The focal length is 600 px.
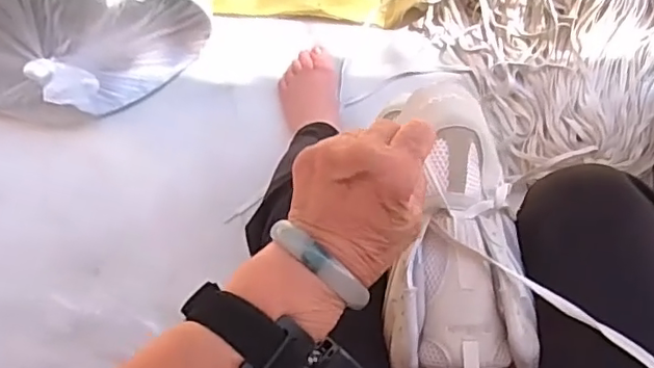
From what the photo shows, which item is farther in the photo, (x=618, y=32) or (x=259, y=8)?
(x=259, y=8)

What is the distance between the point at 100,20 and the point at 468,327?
2.144 feet

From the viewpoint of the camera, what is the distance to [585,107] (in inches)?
30.43

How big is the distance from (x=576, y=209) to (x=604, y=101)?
1.384ft

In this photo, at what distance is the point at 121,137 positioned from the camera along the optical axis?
3.057 feet

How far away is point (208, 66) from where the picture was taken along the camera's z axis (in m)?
0.937

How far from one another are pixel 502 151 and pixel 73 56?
584 millimetres

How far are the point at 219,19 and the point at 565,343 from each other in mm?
732

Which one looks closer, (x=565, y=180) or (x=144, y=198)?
(x=565, y=180)

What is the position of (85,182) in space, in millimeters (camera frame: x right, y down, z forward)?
(-328, 0, 911)

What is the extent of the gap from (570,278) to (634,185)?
0.095 metres

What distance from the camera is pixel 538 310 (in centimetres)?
40.5

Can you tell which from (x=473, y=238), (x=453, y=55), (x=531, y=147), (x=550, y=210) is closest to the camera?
(x=473, y=238)

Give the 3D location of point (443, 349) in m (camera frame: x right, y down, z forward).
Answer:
(0.078, 0.110, 0.385)

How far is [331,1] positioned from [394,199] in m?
0.686

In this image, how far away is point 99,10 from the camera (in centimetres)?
81.7

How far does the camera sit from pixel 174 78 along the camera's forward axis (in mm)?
944

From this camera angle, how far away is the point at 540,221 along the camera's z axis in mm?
451

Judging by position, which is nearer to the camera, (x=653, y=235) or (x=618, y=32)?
(x=653, y=235)

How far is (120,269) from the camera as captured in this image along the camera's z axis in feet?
2.860

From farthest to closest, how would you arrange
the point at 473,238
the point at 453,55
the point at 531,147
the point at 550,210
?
the point at 453,55 → the point at 531,147 → the point at 550,210 → the point at 473,238

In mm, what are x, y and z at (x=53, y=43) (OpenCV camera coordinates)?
(-338, -178, 841)

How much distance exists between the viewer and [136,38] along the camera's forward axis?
0.873 m
